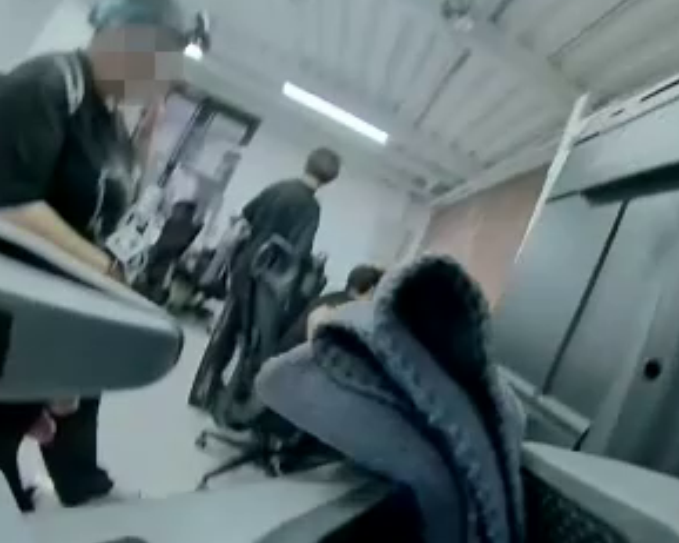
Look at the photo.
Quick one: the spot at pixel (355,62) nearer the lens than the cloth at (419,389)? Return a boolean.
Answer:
false
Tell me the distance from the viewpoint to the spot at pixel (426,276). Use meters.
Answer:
0.079 meters.
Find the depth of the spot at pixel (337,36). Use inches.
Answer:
Depth: 117.9 inches.
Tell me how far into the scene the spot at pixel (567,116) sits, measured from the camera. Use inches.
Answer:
Depth: 80.1 inches.
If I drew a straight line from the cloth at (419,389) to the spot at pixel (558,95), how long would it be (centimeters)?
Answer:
About 263.5 centimeters, straight-line.
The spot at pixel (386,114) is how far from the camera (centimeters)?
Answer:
Around 395.2 centimeters.
